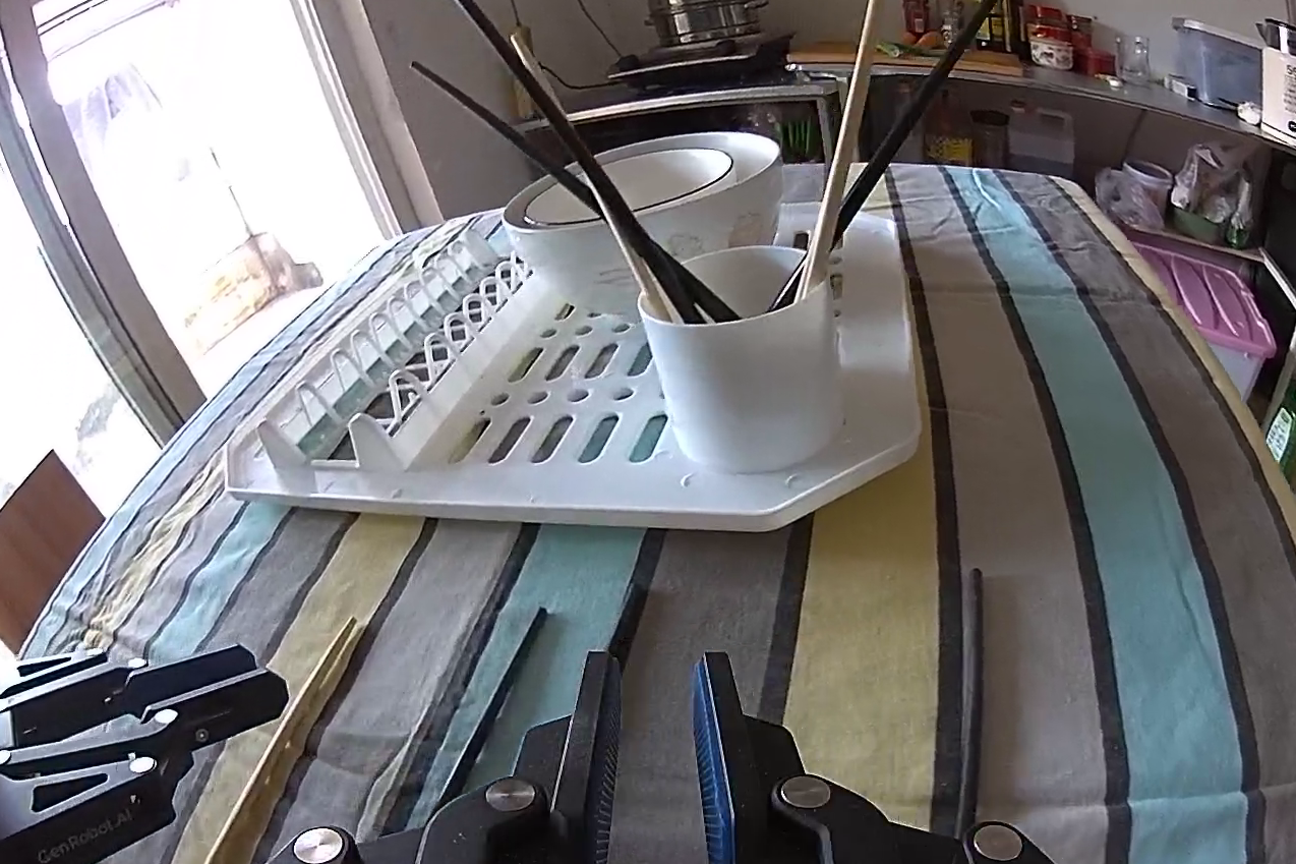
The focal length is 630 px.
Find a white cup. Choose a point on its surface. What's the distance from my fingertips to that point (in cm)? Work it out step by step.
Where the fingertips would meet: at (656, 688), depth ≈ 12.9 cm
White cup: at (754, 391), depth ≈ 19.6 cm
Ahead = object depth - fingertip depth = 19.6 - 12.9 = 6.7 cm
Right of the fingertips ≈ 3.2 cm
Down from the fingertips ≈ -7.6 cm
Straight-line distance = √(ahead² + right² + down²) = √(6.7² + 3.2² + (-7.6)²) = 10.6 cm
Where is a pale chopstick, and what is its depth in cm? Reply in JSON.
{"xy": [816, 257], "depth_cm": 18.4}
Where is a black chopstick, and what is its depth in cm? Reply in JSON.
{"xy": [674, 267], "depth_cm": 21.8}
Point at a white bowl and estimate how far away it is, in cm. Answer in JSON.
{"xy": [737, 212], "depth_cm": 26.0}
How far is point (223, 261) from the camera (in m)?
2.796
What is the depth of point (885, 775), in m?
0.148
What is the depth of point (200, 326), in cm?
279.5
